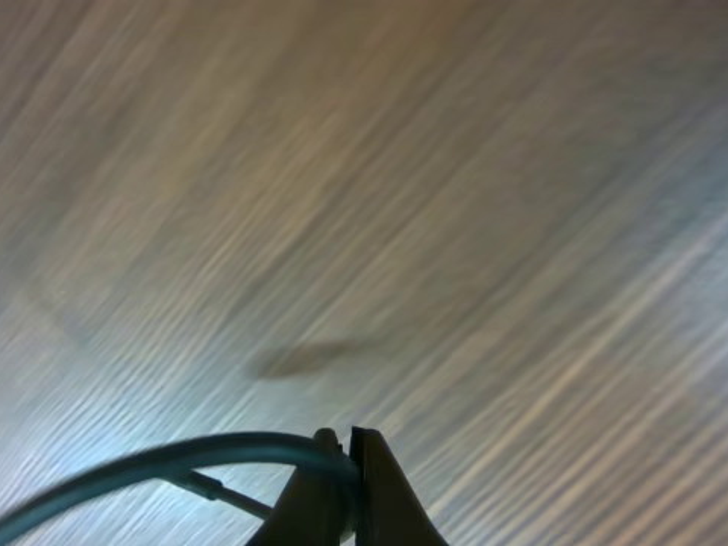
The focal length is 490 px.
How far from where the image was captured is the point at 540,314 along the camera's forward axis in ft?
0.642

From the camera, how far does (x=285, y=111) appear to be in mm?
207

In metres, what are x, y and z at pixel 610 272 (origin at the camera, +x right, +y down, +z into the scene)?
(0.094, 0.000, 0.190)

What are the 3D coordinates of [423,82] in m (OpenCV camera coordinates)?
(0.024, -0.076, 0.196)

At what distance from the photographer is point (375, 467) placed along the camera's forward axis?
75mm

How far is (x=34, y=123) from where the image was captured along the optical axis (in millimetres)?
228

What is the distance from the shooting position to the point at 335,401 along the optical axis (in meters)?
0.212

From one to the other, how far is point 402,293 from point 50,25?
0.672ft

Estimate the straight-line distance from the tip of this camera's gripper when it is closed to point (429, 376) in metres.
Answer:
0.114

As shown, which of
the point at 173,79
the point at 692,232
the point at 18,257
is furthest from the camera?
the point at 18,257

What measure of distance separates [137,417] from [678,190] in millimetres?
250

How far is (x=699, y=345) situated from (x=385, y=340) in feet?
0.389

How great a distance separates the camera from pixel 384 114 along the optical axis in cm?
20.0

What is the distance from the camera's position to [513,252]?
0.642 ft

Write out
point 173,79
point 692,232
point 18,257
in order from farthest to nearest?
point 18,257, point 173,79, point 692,232

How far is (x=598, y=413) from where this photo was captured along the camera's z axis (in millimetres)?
195

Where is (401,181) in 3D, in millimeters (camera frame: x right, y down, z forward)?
(15, -37, 201)

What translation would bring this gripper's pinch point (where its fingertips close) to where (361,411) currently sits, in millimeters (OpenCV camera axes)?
(2, 25, 116)

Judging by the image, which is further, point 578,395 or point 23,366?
point 23,366

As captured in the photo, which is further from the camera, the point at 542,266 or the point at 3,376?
the point at 3,376

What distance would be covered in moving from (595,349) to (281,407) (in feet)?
0.433

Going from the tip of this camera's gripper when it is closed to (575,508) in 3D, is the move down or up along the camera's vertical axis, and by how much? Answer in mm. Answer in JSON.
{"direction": "down", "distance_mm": 60}

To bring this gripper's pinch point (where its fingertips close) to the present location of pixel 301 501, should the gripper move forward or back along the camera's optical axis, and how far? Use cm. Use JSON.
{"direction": "back", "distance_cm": 3.1}

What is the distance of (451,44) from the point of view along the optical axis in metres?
0.194

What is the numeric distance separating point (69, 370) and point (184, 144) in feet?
0.407

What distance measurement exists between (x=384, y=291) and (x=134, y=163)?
12.8cm

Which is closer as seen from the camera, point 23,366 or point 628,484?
point 628,484
